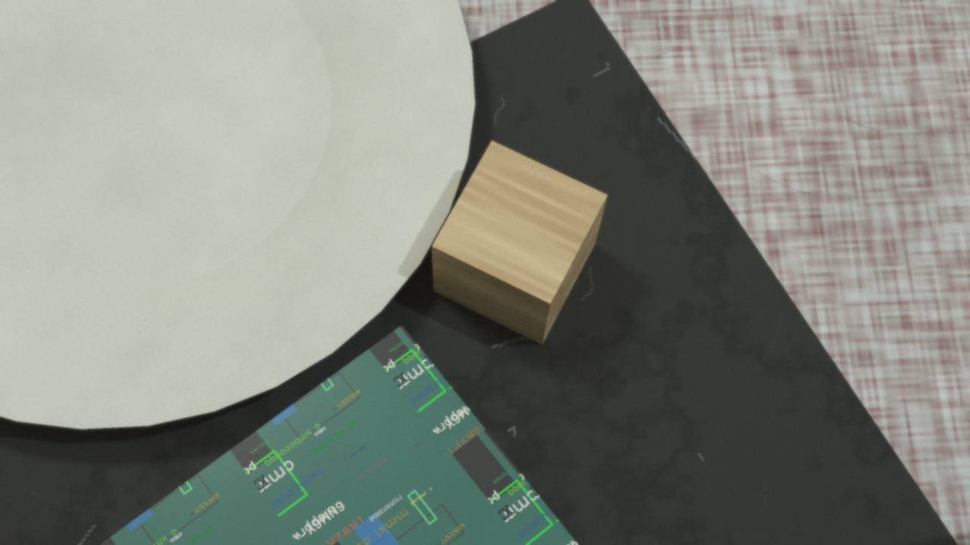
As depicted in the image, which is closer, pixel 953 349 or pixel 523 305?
pixel 523 305

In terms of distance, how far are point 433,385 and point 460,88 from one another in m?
0.111

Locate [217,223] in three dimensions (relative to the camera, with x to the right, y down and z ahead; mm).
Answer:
(-93, -17, 479)

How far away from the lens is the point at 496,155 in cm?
44.8

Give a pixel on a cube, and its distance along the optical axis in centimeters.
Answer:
(516, 241), 43.8 centimeters

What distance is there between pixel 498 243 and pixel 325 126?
9.4cm

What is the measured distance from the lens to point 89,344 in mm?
455

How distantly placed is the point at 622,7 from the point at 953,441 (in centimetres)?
19.8

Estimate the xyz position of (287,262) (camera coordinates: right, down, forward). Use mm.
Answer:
(-68, -4, 469)

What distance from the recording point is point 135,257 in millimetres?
474

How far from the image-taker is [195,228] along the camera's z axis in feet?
1.569

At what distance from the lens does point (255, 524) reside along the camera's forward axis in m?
0.425

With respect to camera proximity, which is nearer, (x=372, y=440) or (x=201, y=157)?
(x=372, y=440)

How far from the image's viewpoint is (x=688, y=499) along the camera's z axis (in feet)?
1.483

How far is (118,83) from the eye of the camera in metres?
0.498

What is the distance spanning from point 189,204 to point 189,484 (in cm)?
10.5

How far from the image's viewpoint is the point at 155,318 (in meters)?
0.462

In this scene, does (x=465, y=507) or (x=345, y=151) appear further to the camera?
(x=345, y=151)
